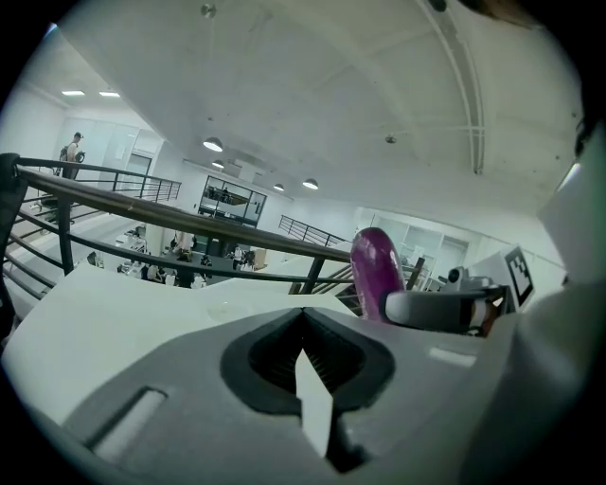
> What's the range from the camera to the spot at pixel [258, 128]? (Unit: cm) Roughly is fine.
Around 362 cm
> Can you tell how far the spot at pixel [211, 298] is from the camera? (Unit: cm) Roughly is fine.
Around 45 cm
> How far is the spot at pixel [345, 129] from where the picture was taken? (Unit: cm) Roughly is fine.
Around 288 cm
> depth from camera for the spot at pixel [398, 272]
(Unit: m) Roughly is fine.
Around 0.11 m
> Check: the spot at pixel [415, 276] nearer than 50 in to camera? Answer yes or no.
No
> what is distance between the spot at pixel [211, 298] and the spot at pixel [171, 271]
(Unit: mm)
Around 5450 mm
